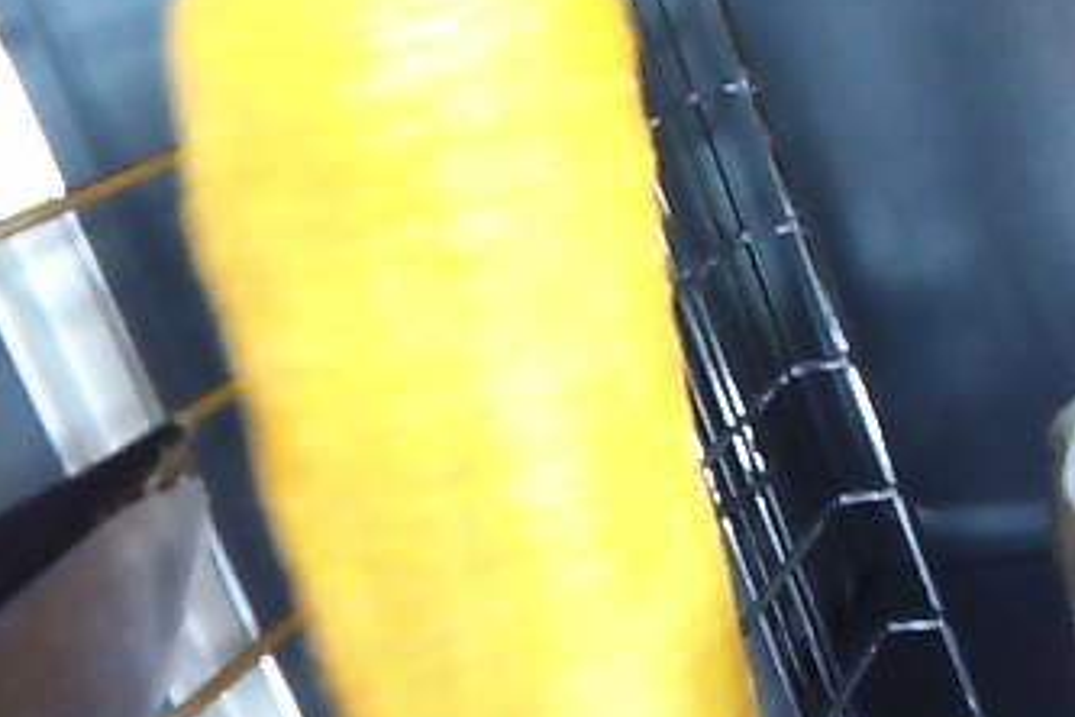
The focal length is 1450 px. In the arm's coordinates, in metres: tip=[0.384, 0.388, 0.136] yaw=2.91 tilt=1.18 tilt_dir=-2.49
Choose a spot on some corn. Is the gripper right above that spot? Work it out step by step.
Corn: at (453, 447)
Going straight down, the gripper lands at: (637, 464)
Offset right in the image ≈ -0.024 m
Offset up in the image ≈ -0.004 m
Image right, in the arm's axes = (cos(yaw), sin(yaw)) = (cos(2.91), sin(2.91)) = (-0.973, 0.230)
Image up, in the arm's axes = (-sin(yaw), cos(yaw)) = (-0.230, -0.973)
Move = offset right * image right + offset up * image up = -0.024 * (-0.973, 0.230) + (-0.004) * (-0.230, -0.973) = (0.024, -0.002) m
New position = tip + move = (0.384, 0.388) + (0.024, -0.002) = (0.408, 0.386) m
Distance to move = sqrt(0.024^2 + (-0.002)^2) = 0.024 m
Lined up (within 0.02 m)? 0.024 >= 0.02, so no
